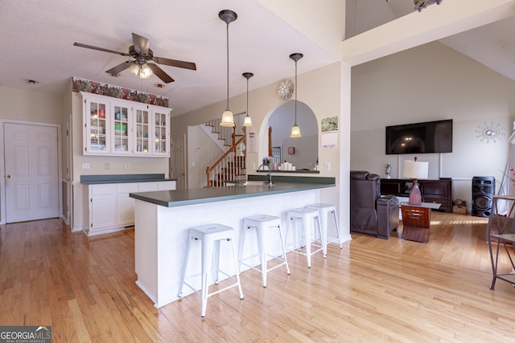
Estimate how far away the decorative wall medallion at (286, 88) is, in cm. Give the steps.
Endpoints: (285, 78), (285, 100)
Physical span ≈ 37.1 cm
Apparent span = 100 - 78 = 22 px
Focal length ≈ 250 px
Distance from the camera = focal length × physical span / apparent span = 250 × 37.1 / 22 = 421.6 cm
